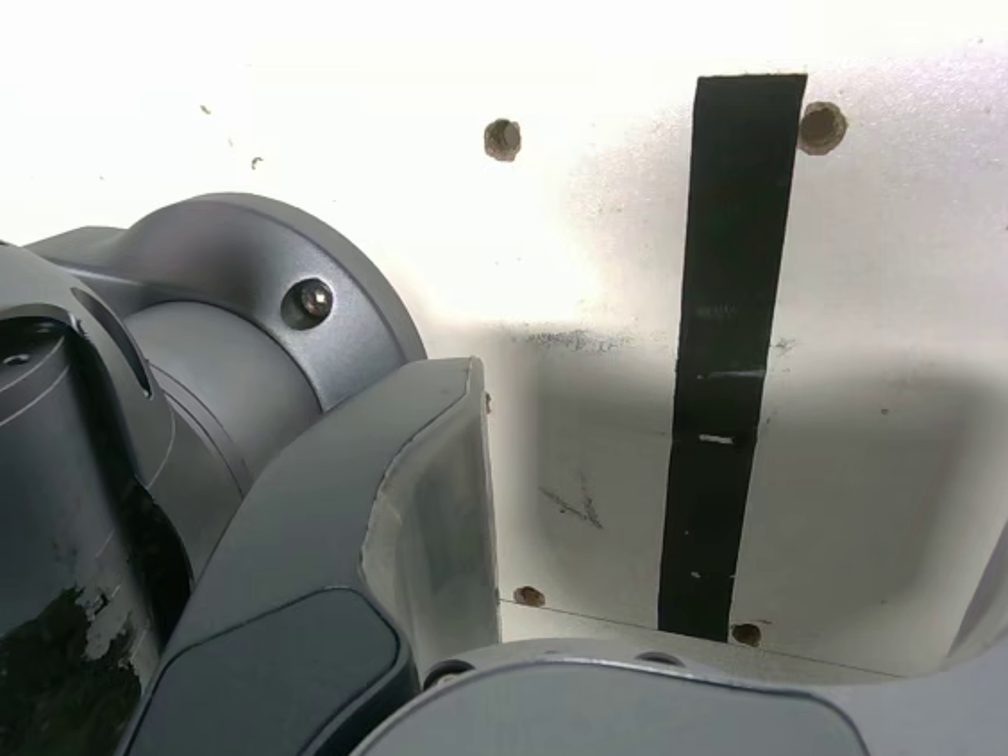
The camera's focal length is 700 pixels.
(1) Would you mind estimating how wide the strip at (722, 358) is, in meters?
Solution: 0.020 m, roughly.
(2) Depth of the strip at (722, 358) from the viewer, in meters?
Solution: It's roughly 0.162 m from the lens.
